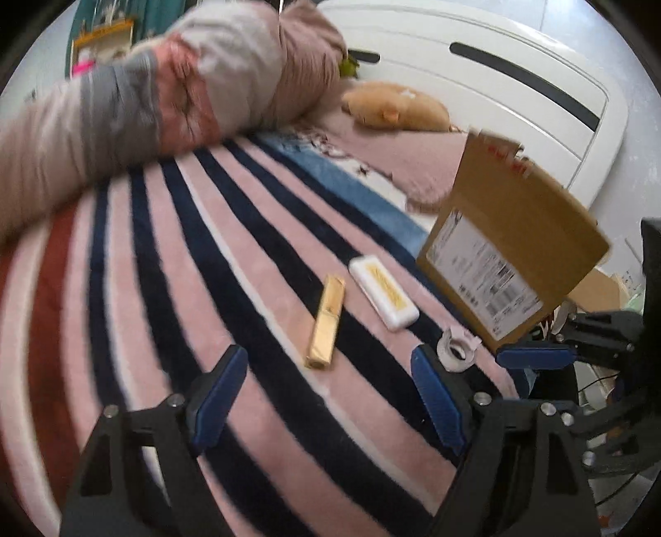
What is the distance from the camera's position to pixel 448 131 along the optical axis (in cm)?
51.0

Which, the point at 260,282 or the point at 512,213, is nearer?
the point at 512,213

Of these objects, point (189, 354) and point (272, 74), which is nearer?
point (189, 354)

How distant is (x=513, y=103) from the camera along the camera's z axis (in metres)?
0.45

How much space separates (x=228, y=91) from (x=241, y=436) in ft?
1.68

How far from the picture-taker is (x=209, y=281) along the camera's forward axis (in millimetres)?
222

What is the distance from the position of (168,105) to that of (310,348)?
468mm

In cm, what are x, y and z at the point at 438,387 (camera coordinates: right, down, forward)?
(4.0, 4.0, 8.2)

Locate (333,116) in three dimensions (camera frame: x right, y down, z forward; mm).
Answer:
(10, -402, 533)

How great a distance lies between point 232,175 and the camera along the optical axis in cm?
36.8

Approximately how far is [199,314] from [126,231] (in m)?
0.18

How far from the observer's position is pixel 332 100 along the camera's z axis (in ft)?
1.79

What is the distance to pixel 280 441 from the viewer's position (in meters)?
0.14

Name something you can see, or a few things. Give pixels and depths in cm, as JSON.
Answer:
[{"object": "white plastic case", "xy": [383, 298], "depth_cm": 23.1}, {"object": "gold rectangular bar", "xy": [326, 322], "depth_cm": 20.3}, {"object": "brown cardboard box", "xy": [508, 256], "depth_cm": 18.2}, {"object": "small tape roll", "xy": [456, 353], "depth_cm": 21.1}]

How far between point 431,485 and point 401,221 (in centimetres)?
32.7

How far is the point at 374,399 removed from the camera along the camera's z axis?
17.9 cm

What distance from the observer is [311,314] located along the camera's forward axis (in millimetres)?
221

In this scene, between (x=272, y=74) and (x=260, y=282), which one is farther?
(x=272, y=74)
